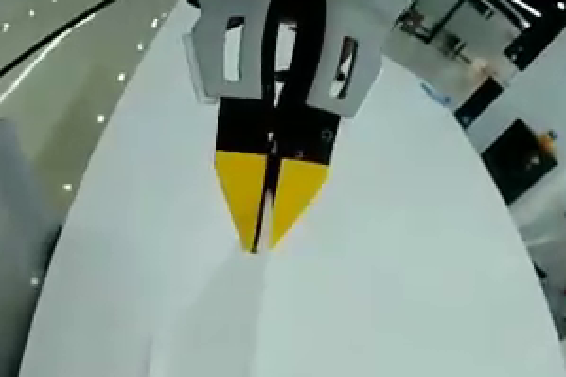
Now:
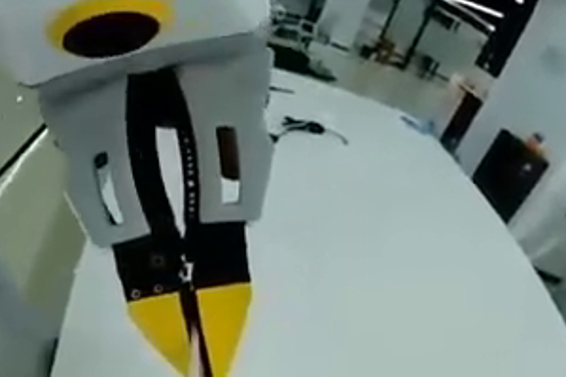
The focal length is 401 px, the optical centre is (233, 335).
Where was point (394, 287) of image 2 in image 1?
[398, 237]
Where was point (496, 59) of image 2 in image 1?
[525, 54]
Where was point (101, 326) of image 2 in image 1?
[109, 221]
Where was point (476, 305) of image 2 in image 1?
[471, 273]
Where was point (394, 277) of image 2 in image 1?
[399, 228]
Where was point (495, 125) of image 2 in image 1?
[511, 114]
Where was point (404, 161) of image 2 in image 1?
[419, 125]
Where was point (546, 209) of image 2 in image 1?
[546, 203]
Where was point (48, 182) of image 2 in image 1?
[51, 95]
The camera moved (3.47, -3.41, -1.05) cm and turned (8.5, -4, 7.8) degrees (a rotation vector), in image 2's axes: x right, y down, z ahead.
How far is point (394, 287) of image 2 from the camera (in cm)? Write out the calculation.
Match in image 1: (398, 237)
Lens distortion: too large to triangulate
Depth ≈ 68.4 cm
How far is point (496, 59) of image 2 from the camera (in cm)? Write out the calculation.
Match in image 1: (525, 54)
Lens distortion: too large to triangulate
Depth ≈ 215.6 cm
